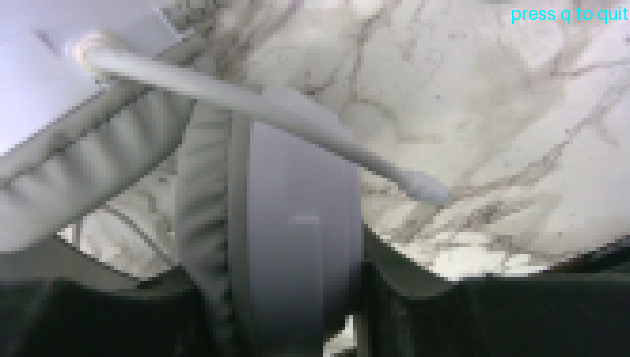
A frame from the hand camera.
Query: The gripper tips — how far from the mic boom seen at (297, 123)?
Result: 2.7 inches
